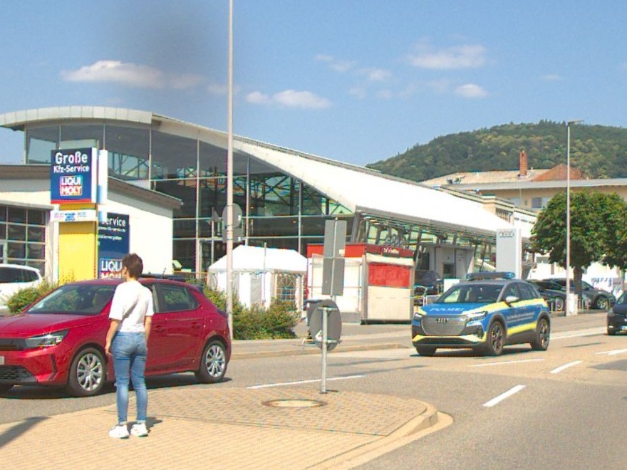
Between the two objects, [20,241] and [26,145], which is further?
[26,145]

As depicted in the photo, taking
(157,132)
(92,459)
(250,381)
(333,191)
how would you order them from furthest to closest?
(157,132) → (333,191) → (250,381) → (92,459)

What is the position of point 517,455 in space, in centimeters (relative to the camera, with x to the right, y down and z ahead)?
(185, 190, 1026)

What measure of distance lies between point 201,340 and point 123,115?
46.2 meters

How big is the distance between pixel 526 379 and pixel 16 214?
3357 cm

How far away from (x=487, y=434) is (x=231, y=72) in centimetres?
1859

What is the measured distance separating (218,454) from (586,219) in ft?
169

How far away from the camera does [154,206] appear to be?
4807 centimetres

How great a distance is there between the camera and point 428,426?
11938 millimetres

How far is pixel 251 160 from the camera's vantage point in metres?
58.1

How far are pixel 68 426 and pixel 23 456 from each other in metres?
1.80

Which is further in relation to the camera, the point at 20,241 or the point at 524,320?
the point at 20,241

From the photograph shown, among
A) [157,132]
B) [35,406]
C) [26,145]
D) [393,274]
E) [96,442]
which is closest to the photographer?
[96,442]

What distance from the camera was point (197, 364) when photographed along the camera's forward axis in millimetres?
16007

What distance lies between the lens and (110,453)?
10.0 meters

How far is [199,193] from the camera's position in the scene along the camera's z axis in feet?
195

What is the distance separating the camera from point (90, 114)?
203 feet

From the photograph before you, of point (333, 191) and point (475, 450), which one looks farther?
point (333, 191)

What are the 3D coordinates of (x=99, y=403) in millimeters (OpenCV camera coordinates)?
(-2508, 1889, 13613)

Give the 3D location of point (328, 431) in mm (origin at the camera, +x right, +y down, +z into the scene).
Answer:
(150, 1885, 11480)

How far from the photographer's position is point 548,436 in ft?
38.1

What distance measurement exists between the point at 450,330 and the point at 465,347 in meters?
0.46

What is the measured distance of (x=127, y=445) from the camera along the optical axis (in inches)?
410
